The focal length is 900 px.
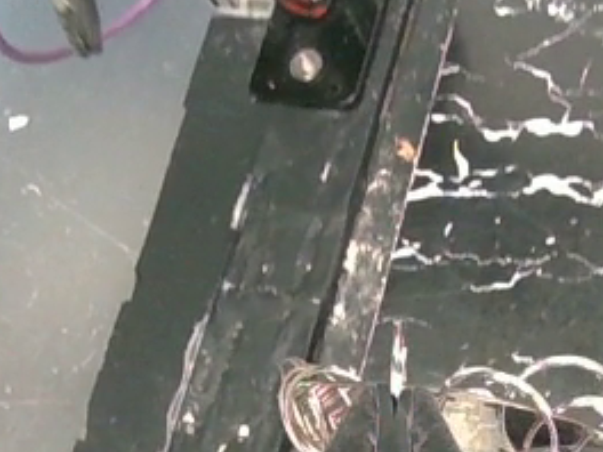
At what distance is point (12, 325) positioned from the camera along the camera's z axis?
0.550 m

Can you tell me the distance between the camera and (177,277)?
20.44 inches

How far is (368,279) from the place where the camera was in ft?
1.572

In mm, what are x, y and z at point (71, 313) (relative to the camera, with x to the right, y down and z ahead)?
(-132, 52, 537)

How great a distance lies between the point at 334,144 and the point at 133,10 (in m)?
0.181

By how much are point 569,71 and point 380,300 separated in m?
0.160

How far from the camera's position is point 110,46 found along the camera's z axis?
23.78 inches

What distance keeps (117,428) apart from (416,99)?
0.807ft

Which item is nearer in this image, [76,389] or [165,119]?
[76,389]

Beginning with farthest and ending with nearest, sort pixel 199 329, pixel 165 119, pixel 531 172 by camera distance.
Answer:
pixel 165 119 → pixel 199 329 → pixel 531 172

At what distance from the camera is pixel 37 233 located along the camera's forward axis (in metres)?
0.569

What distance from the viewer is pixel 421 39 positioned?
520 mm

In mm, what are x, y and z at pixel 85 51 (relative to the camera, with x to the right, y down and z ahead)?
(-41, -34, 182)

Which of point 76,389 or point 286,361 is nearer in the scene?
point 286,361

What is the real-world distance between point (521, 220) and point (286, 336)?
0.140 metres

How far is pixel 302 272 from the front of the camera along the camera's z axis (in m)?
0.495

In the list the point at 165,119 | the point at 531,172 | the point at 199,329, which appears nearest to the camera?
the point at 531,172

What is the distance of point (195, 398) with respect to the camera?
0.488 m

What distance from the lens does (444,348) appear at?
445 mm

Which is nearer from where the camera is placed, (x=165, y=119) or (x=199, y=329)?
(x=199, y=329)

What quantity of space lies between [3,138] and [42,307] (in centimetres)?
12.7

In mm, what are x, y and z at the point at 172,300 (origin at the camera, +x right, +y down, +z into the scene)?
(-71, 42, 514)

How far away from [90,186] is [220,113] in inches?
3.65
